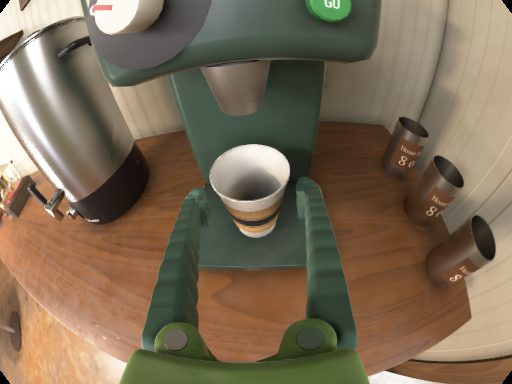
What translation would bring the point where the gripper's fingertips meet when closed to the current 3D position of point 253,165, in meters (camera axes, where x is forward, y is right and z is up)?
(0.021, 0.002, 0.044)

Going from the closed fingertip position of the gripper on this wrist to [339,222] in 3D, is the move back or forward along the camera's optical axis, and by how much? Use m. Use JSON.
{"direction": "forward", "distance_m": 0.066}

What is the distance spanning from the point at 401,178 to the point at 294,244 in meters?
0.32

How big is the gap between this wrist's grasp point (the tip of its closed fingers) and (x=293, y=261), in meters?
0.11

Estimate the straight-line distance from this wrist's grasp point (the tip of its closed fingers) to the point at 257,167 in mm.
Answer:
47

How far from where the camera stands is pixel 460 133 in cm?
27.5

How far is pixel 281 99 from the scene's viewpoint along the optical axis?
21.3cm

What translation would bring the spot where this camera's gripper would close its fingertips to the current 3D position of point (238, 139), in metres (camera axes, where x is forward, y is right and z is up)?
(0.029, -0.020, 0.083)

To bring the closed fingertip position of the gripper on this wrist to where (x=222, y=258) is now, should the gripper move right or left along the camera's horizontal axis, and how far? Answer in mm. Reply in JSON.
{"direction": "left", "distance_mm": 43}

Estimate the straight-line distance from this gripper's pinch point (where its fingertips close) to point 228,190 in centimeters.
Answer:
3.9

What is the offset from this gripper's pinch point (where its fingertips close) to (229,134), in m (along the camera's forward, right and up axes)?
(0.022, -0.032, 0.089)

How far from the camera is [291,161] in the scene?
0.968 feet

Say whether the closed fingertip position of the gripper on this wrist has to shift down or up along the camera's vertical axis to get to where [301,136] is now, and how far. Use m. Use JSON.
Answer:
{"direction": "up", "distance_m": 0.088}

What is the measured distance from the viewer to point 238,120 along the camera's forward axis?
238mm

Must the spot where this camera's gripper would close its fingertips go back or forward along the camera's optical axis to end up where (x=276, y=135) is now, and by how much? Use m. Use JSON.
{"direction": "forward", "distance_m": 0.023}

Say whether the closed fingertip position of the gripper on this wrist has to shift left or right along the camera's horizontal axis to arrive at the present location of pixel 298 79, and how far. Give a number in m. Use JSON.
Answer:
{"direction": "right", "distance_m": 0.056}

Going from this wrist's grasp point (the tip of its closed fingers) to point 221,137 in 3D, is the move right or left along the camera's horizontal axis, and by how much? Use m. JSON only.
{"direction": "left", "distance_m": 0.044}

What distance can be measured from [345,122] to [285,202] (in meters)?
0.37

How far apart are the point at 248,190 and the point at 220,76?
0.632 ft

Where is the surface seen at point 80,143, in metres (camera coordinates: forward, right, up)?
(0.205, -0.288, 0.079)
